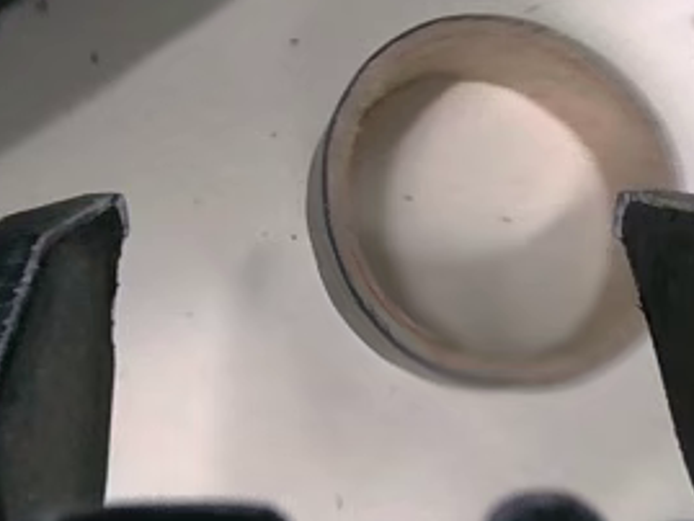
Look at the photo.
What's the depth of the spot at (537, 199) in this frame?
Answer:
~164 millimetres
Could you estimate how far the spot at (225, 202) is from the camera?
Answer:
~155 millimetres
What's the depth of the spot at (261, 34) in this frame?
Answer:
~160 millimetres
